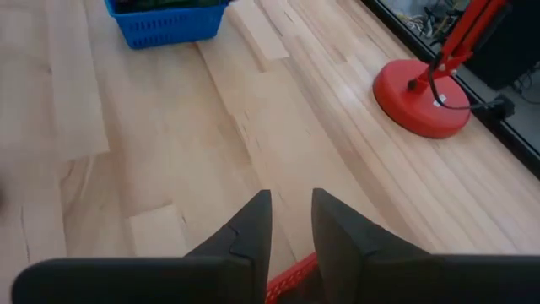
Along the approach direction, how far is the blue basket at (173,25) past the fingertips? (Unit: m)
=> Roughly 0.303 m.
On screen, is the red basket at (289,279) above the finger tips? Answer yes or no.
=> No.
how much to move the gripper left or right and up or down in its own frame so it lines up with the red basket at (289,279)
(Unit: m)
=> Move the gripper 0.005 m to the right and 0.102 m down.
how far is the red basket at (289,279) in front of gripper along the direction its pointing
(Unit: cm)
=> I'd say 6.0 cm.
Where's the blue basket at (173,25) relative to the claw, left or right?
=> Left.
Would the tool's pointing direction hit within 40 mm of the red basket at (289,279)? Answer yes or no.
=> no
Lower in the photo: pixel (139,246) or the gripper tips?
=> In the photo, pixel (139,246) appears lower than the gripper tips.
